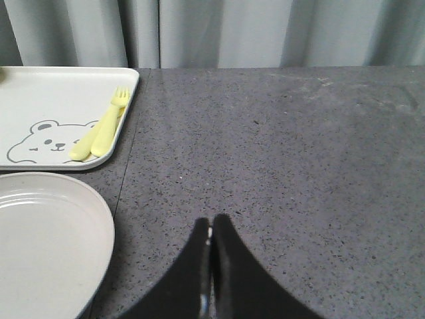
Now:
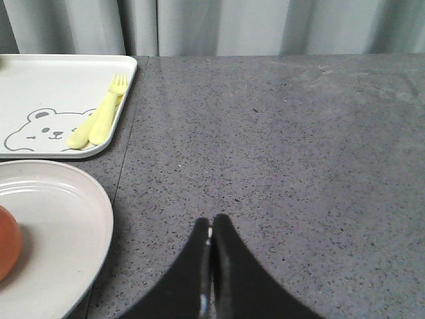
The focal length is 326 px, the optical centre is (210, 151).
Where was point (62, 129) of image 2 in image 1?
[64, 141]
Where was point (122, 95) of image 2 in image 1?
[124, 107]
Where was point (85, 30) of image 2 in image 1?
[88, 43]
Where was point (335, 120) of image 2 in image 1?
[335, 132]
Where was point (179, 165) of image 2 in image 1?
[180, 177]
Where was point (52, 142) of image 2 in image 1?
[54, 154]
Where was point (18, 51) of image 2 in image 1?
[21, 63]
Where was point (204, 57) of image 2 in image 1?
[205, 69]
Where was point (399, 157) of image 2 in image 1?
[399, 169]
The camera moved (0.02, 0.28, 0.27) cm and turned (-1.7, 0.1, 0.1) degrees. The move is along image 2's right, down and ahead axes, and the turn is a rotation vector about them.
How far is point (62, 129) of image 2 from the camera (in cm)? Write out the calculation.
In image 1: (64, 141)
Lens distortion: small
Corrected for the turn = (64, 141) rotated by (1.7, -0.1, -0.1) degrees = (63, 132)
Disparity in y = 132 - 129 = 3 px, too small to triangulate
Depth ~ 41.9 cm
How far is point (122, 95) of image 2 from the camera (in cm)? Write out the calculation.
In image 1: (124, 107)
Lens distortion: small
Corrected for the turn = (124, 107) rotated by (1.7, -0.1, -0.1) degrees = (123, 97)
Disparity in y = 97 - 95 = 2 px, too small to triangulate
Depth ~ 47.5 cm
